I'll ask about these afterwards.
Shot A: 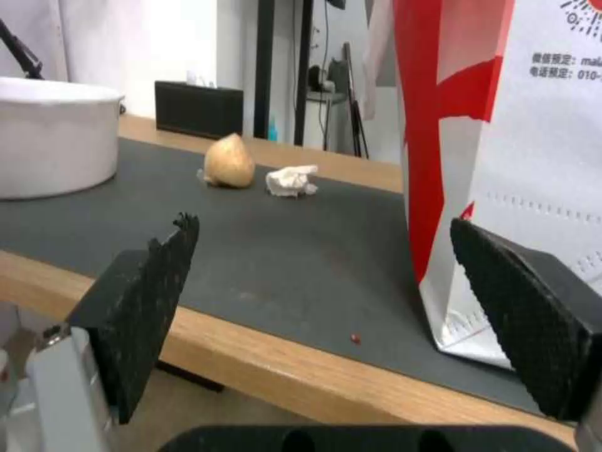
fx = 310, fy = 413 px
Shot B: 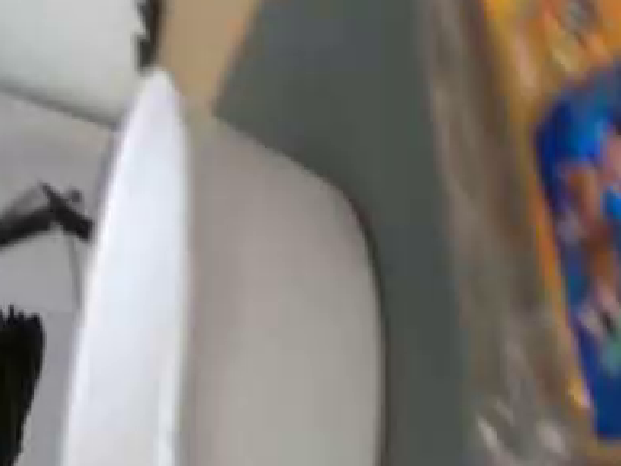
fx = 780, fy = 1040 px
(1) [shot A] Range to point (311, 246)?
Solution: 35.7 centimetres
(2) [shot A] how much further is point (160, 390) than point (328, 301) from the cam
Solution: 90.0 centimetres
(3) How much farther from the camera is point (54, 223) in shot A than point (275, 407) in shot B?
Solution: 6.9 centimetres
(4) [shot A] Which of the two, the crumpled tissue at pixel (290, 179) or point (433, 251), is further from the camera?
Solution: The crumpled tissue at pixel (290, 179)
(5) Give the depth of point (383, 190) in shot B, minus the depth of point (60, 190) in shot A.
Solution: -5.3 centimetres
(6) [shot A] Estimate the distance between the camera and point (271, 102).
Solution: 130.8 centimetres
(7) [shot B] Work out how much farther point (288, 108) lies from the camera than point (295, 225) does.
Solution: 14.4 centimetres
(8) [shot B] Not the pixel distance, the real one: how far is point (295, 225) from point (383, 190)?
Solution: 4.7 centimetres
